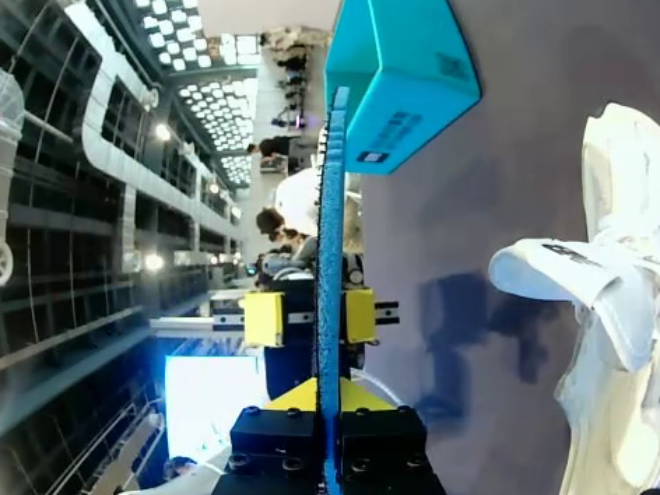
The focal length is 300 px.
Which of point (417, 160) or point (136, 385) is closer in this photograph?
point (417, 160)

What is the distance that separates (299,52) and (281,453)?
7.172 meters

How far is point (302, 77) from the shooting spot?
617.4 cm

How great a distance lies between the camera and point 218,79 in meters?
6.124

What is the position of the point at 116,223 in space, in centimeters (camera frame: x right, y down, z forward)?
(-453.5, -61.9, 507.9)

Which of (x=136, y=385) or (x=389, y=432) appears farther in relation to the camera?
(x=136, y=385)

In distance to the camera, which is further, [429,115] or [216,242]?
[216,242]

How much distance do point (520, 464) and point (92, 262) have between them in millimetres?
6358

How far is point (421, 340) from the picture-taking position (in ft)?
1.664

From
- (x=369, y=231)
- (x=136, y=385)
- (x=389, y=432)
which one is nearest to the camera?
(x=389, y=432)

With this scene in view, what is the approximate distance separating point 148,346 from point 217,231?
3.551m

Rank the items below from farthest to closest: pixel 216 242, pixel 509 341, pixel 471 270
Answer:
1. pixel 216 242
2. pixel 471 270
3. pixel 509 341

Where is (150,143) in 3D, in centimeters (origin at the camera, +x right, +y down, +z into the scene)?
(-435.5, -263.3, 591.5)

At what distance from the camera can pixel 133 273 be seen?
18.373ft

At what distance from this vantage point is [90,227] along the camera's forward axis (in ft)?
14.014

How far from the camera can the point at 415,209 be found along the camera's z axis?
53.2cm

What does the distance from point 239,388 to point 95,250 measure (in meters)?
4.978

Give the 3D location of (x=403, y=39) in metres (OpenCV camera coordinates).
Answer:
(0.090, -0.262, 0.294)

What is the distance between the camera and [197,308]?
7143 mm

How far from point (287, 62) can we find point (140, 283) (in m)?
6.140

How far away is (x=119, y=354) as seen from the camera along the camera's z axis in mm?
4654

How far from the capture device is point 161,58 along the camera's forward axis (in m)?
5.262

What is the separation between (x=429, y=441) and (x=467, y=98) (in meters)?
0.562
